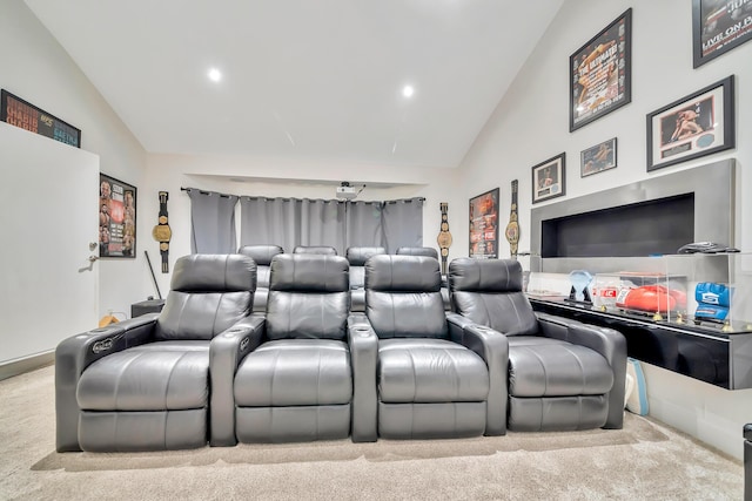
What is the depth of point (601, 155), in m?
2.31
